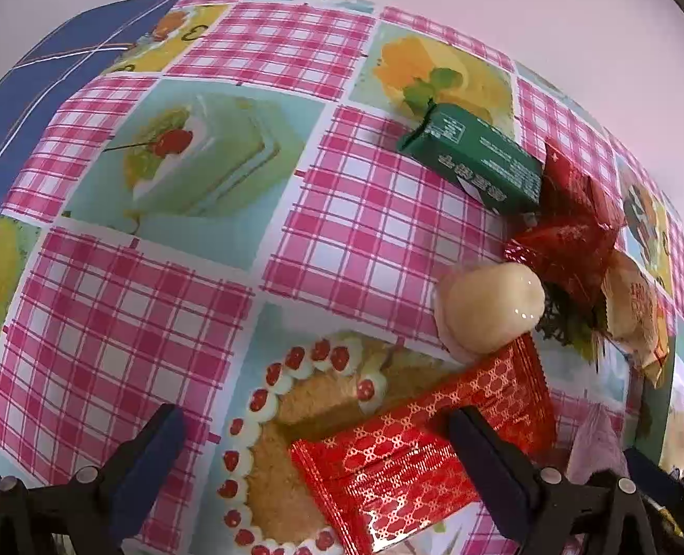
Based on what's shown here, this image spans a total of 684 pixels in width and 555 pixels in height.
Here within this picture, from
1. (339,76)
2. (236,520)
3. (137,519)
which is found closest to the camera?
(137,519)

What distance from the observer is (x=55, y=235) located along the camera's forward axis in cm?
10.2

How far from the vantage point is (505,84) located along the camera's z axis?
191mm

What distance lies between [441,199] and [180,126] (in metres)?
0.128

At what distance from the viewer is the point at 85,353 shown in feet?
0.294

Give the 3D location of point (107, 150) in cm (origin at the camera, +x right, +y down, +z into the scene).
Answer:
(-11.5, -6.9, 12.0)

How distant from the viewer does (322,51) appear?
16.8cm

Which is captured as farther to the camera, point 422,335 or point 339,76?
point 339,76

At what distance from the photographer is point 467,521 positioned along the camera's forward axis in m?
0.091

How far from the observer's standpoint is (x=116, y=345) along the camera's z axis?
94mm

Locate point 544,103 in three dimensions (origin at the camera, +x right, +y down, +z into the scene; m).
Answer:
(0.166, -0.147, 0.195)

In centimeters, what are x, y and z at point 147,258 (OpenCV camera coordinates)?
(-7.3, -0.9, 10.6)

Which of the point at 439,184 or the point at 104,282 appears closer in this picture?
the point at 104,282

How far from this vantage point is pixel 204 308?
4.10 inches

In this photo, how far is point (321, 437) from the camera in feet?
0.320

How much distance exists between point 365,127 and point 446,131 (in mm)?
39

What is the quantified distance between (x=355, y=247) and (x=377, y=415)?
2.43 inches

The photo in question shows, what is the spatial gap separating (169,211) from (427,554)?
0.170 meters

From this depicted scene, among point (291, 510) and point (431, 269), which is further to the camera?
point (431, 269)

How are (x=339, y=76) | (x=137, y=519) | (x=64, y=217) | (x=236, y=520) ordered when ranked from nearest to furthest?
(x=137, y=519) < (x=236, y=520) < (x=64, y=217) < (x=339, y=76)

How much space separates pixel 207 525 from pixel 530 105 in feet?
1.014

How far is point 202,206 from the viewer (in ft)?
0.384

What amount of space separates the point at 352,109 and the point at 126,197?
0.379ft
